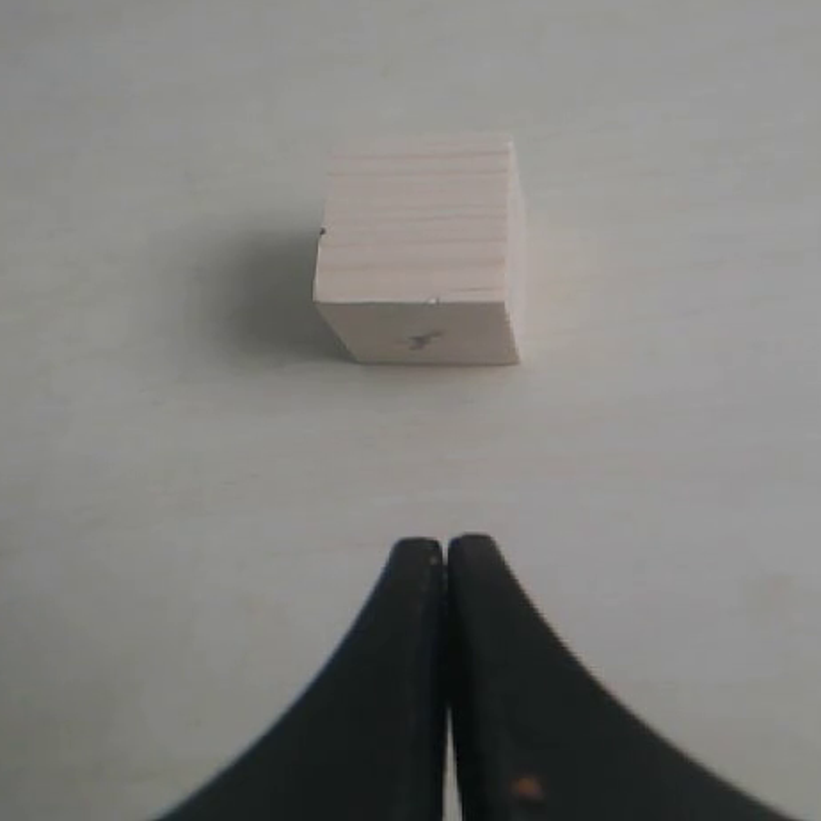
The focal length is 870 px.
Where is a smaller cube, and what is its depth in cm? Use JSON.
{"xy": [422, 249], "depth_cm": 22.5}
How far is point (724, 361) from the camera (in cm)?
25.5
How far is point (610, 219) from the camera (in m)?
0.274
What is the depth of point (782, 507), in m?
0.240
